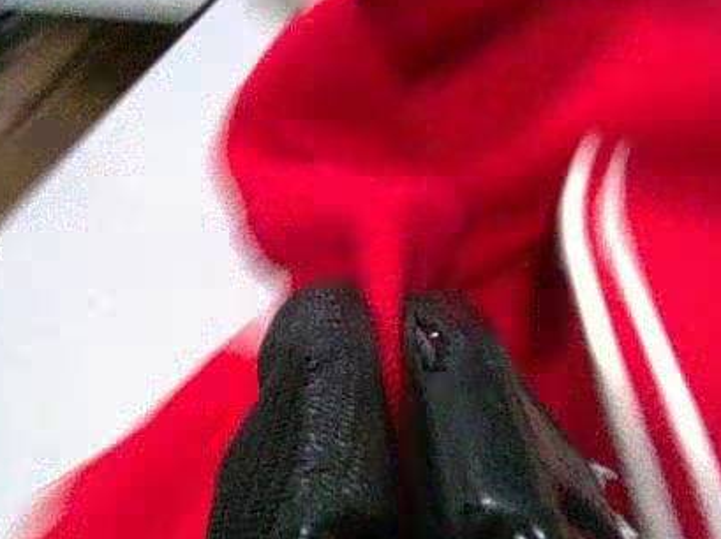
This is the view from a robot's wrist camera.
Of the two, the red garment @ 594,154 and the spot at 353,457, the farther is the red garment @ 594,154.
